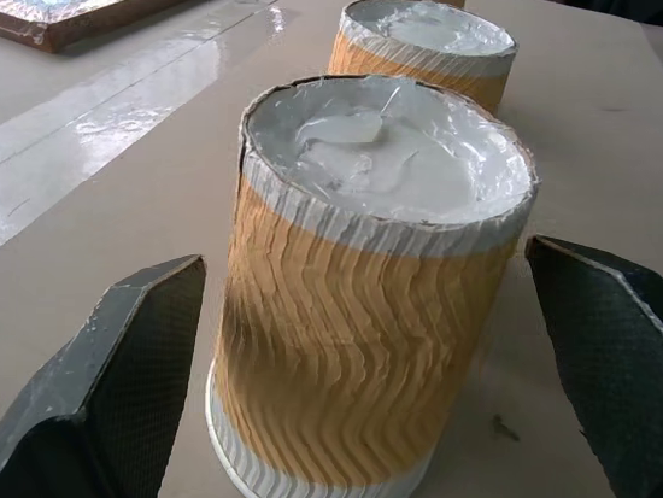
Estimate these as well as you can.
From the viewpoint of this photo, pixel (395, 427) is ninety-one millimetres away.
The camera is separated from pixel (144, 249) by one hundred sixty-five millimetres.
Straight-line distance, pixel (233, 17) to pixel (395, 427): three hundred forty-four millimetres.
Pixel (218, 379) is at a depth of one hundred eight millimetres.
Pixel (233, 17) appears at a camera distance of three hundred fifty-one millimetres.
